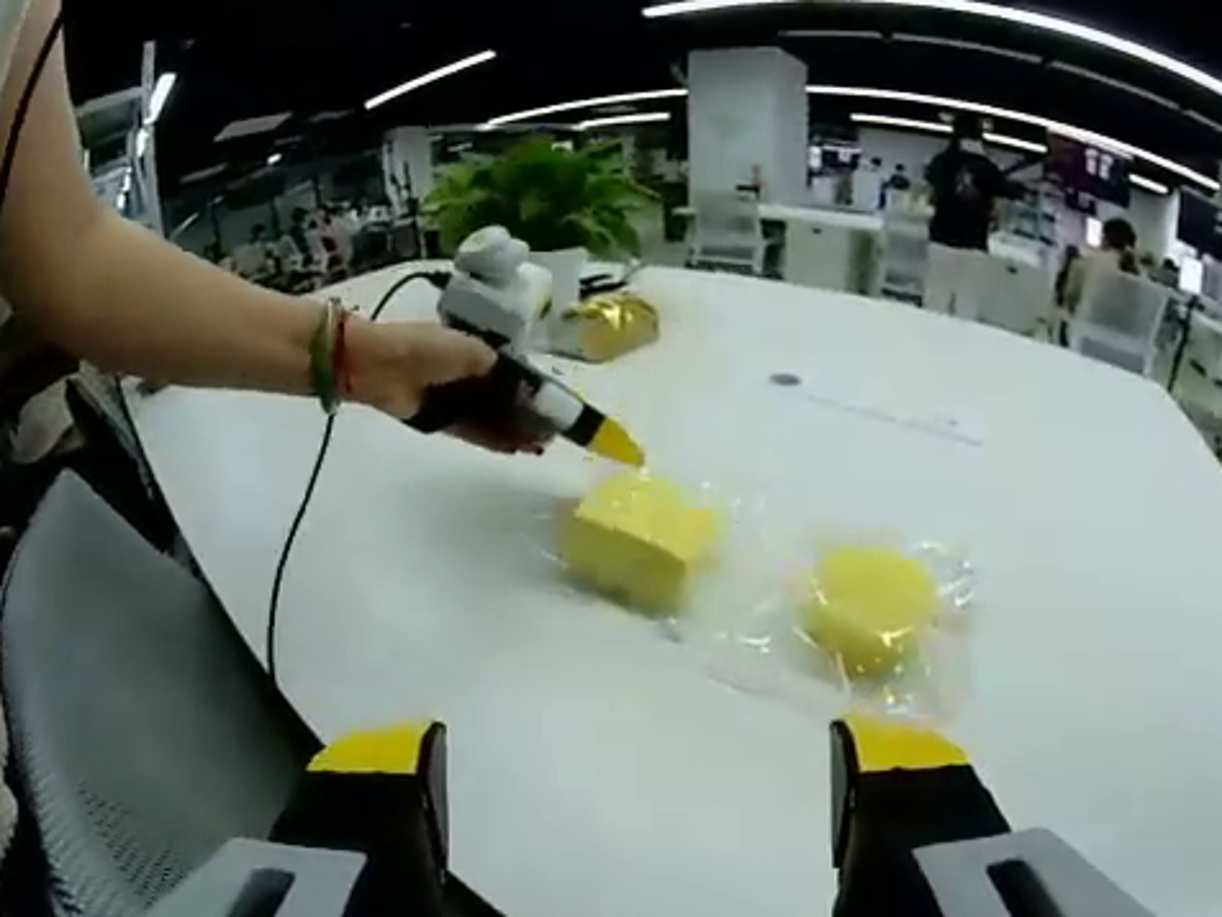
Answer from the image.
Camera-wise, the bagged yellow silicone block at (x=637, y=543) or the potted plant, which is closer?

bagged yellow silicone block

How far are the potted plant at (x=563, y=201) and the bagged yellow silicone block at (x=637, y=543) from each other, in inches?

26

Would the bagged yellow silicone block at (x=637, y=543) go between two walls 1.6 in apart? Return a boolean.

False

